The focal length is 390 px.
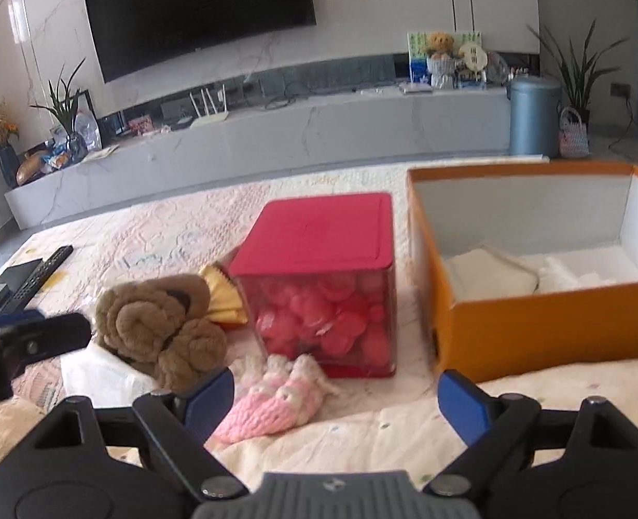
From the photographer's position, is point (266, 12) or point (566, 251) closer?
point (566, 251)

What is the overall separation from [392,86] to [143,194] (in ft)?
4.722

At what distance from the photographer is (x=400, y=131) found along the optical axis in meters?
1.731

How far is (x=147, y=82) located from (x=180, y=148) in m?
0.505

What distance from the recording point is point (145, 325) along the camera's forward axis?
1.018ft

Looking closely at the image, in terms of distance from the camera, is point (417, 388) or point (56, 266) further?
point (56, 266)

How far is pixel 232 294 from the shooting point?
0.385 metres

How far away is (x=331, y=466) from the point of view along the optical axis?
6.94 inches

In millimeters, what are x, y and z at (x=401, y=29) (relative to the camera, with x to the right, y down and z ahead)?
(390, -1145, 1665)

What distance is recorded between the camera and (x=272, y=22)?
1.611 metres

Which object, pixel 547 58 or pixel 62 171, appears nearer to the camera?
pixel 547 58

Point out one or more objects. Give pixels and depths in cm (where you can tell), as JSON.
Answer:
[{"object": "cream cloth", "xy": [490, 269], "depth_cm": 36.6}, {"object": "white cloth", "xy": [566, 272], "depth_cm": 30.0}, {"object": "orange box", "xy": [576, 316], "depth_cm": 21.3}, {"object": "yellow cloth", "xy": [223, 295], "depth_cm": 38.5}, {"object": "blue bin", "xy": [532, 116], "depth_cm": 142.4}, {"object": "red-lidded clear box", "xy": [322, 264]}]

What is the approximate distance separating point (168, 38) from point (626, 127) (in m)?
2.651

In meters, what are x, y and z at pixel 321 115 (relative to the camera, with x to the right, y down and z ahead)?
(0.006, -0.666, 1.723)

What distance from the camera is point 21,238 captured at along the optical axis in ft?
6.712

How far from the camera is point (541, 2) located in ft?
4.766

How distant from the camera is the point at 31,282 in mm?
566
